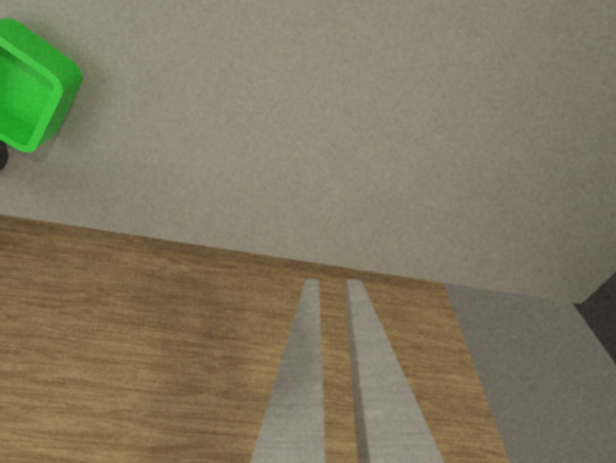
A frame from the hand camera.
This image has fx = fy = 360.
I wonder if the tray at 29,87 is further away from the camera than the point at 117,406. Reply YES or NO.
NO
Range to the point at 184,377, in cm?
67.4 cm
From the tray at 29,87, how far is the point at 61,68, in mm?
60 mm
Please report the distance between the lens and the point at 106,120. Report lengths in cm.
37.9 cm
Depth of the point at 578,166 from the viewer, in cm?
40.6 cm
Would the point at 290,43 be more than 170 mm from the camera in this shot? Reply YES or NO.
YES
